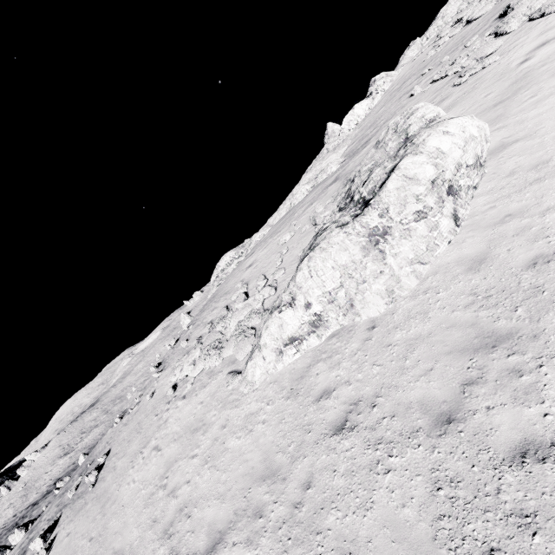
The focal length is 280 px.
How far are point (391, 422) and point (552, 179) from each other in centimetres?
781

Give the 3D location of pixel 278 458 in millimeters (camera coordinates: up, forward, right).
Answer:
(-4444, 6820, 32)

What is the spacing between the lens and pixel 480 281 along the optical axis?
21.9ft

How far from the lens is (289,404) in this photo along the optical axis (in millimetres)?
7965

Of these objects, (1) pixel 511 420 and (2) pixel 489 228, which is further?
(2) pixel 489 228

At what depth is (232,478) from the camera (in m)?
7.35

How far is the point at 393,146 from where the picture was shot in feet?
44.0

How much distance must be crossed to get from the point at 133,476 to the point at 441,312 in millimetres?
12485

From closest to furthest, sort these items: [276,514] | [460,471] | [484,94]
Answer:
[460,471] < [276,514] < [484,94]

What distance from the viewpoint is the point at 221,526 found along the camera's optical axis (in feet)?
21.2

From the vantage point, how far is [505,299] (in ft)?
19.5

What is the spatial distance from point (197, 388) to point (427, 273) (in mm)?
10295

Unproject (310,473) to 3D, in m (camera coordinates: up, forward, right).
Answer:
(-4.20, 5.96, 0.70)

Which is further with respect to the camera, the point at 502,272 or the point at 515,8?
the point at 515,8

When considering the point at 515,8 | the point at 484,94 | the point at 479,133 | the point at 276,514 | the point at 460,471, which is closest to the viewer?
the point at 460,471

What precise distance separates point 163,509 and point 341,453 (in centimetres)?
629

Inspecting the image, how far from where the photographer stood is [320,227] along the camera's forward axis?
14.4 meters

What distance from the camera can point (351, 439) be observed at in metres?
5.90

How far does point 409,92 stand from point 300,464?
26.2 metres

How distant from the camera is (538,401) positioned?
4301mm

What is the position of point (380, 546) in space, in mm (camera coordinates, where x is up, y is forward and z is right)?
(-4139, 4266, 1580)

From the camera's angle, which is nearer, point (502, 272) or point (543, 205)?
point (502, 272)

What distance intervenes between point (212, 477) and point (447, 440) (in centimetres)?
644
